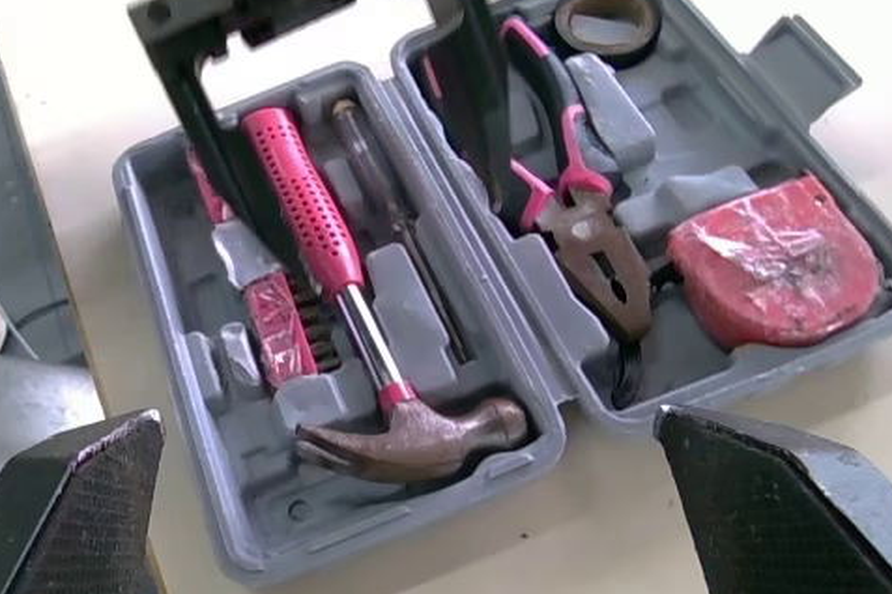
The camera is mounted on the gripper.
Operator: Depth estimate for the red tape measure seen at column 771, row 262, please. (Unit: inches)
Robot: About 9.5 in
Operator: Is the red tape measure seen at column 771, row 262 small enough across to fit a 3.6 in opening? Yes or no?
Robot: Yes
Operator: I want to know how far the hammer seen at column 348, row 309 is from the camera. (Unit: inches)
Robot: About 10.7 in
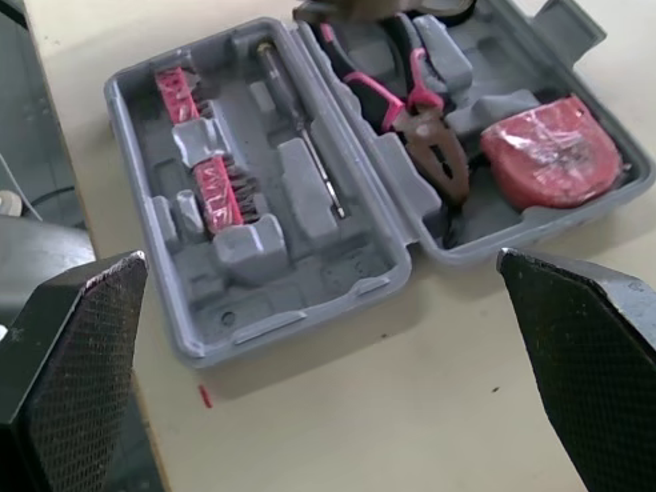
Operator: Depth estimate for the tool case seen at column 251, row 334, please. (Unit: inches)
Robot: About 9.3 in
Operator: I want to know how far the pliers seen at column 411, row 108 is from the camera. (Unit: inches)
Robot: About 11.6 in
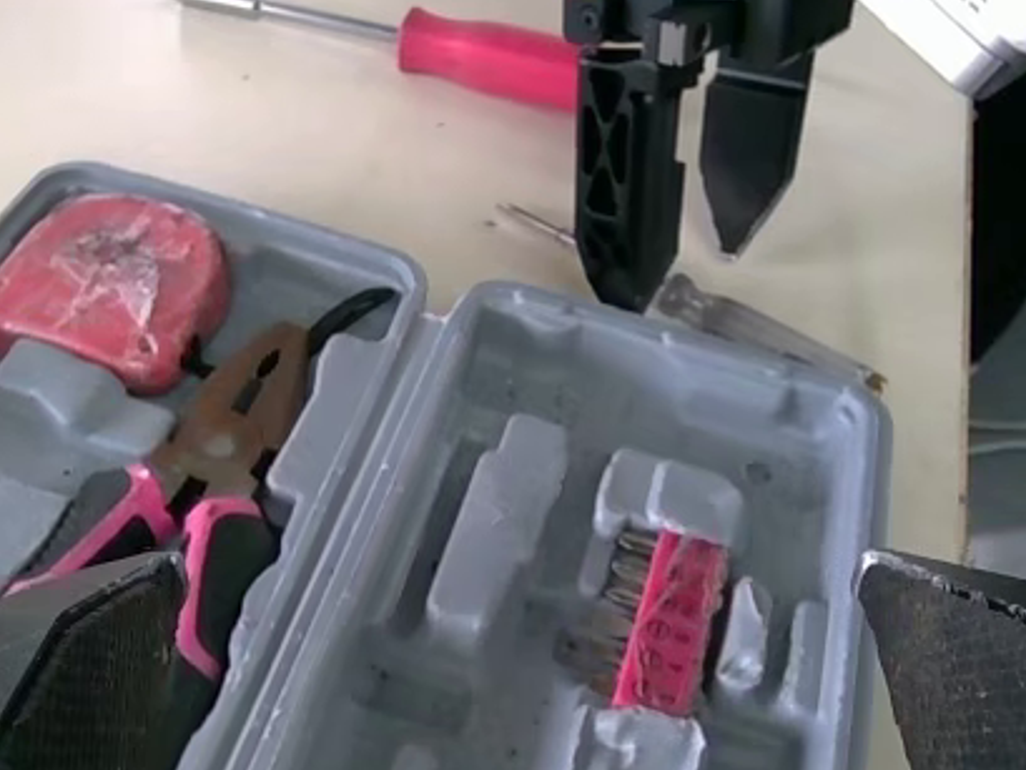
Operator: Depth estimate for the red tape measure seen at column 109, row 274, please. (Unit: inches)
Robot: About 10.4 in
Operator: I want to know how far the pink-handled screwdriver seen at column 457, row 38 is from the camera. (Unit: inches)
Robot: About 13.7 in
